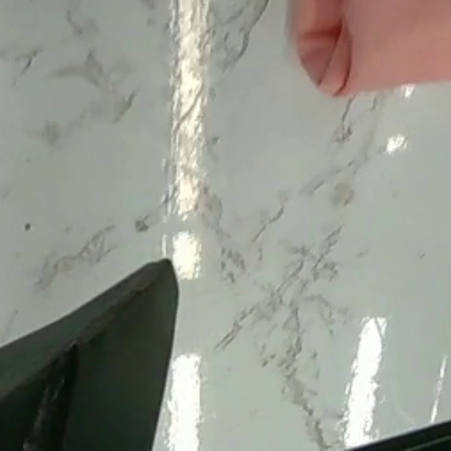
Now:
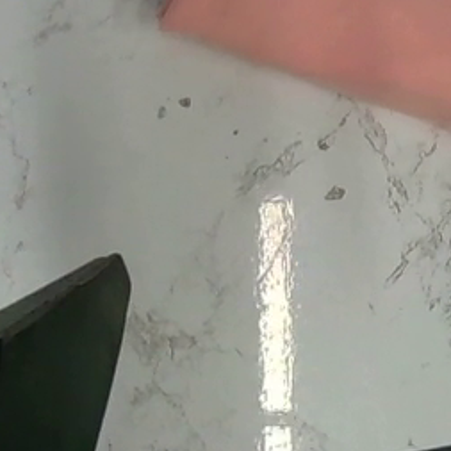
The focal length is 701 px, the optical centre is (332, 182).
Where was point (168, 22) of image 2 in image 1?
moved
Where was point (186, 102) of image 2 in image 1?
out of view
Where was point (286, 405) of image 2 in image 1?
out of view
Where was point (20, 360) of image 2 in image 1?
on the gripper
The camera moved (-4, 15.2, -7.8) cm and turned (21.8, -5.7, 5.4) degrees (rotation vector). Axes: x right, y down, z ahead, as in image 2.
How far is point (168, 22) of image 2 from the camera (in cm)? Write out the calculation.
Same point in image 1: it moved, so can't triangulate
Depth ≈ 30.0 cm
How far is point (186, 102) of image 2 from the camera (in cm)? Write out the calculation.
Same point in image 1: out of view, so can't triangulate
Depth ≈ 32.2 cm
